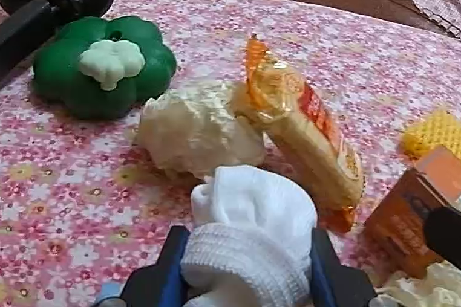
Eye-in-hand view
If a fog effect that thickens with distance were added to this image, which of the cracker packet at 306,135 or the white sock at 251,262 would look more washed out?
The cracker packet
Should the photographer's focus distance for the white sock at 251,262 be set farther or nearer compared with that for the cracker packet at 306,135?
Nearer
